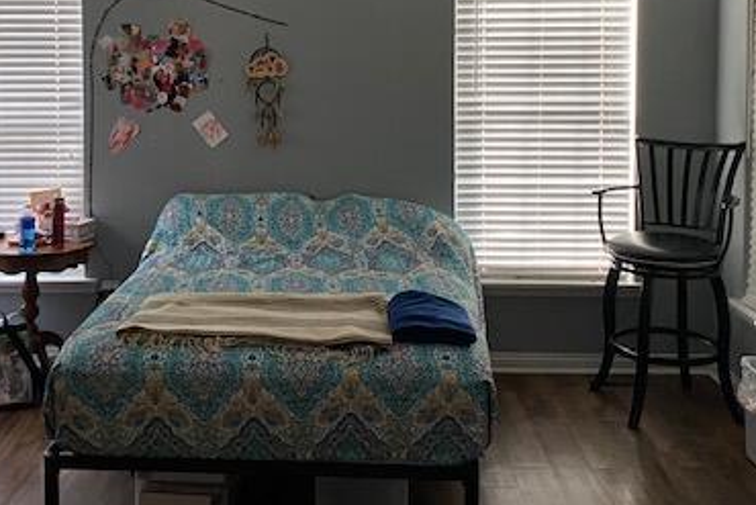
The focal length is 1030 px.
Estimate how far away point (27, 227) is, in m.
4.623
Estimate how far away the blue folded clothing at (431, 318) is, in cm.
335.7
